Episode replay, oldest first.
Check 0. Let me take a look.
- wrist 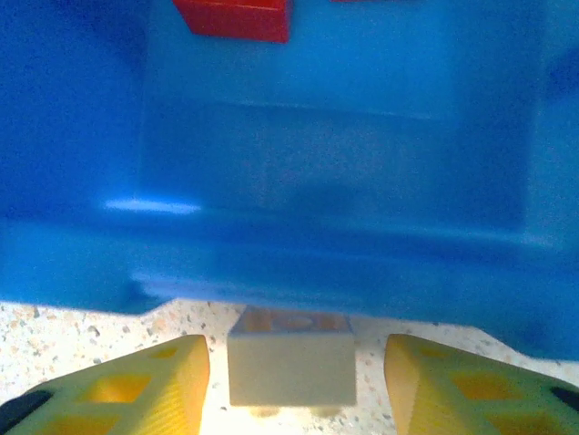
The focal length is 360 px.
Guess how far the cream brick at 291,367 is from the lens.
about 87 mm
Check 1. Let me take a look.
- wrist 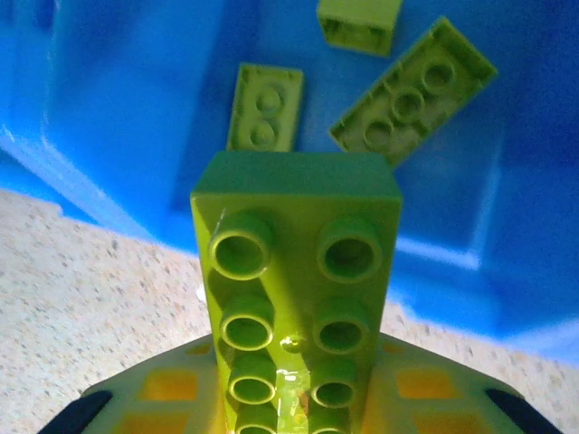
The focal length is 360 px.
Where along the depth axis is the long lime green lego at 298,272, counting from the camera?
about 61 mm
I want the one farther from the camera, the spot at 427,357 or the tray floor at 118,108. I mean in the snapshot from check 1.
the tray floor at 118,108
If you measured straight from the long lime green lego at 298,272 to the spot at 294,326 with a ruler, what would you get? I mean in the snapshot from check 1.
about 13 mm
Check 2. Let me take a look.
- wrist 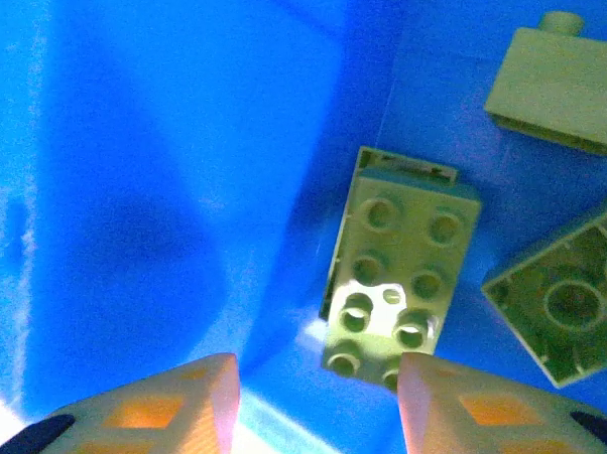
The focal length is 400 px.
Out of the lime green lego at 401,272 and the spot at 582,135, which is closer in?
the spot at 582,135
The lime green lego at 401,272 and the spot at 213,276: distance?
about 51 mm
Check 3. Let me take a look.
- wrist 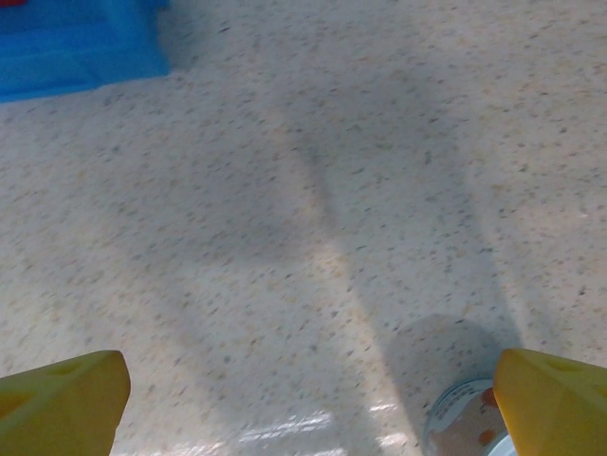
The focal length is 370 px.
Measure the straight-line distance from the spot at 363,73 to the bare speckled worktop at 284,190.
about 89 mm
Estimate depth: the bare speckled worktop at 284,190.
about 225 mm
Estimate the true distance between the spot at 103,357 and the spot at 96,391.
about 7 mm
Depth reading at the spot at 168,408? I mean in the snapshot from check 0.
about 66 mm
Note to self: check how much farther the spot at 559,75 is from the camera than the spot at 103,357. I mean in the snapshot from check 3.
about 146 mm
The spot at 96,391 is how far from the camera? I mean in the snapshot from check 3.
about 81 mm
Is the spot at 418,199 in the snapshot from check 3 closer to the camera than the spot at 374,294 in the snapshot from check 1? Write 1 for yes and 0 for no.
0
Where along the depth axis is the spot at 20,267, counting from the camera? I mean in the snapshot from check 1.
about 235 mm
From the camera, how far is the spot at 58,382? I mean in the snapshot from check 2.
about 67 mm
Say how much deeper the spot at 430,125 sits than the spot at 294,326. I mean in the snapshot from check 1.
about 80 mm
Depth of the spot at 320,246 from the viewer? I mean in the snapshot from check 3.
about 221 mm
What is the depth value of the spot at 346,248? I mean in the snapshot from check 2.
about 112 mm
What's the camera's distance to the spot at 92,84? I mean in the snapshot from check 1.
about 94 mm
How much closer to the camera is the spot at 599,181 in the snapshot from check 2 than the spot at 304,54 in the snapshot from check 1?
67 mm
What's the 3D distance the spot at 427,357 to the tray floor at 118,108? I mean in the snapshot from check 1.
about 106 mm
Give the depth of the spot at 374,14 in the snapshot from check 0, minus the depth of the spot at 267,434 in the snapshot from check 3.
-97 mm
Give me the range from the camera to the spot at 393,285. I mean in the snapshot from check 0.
about 62 mm
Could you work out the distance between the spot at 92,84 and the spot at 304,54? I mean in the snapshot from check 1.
about 110 mm
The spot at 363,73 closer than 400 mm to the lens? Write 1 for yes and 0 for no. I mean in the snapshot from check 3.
1
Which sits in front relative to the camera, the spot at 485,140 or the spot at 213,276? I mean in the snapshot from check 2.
the spot at 213,276
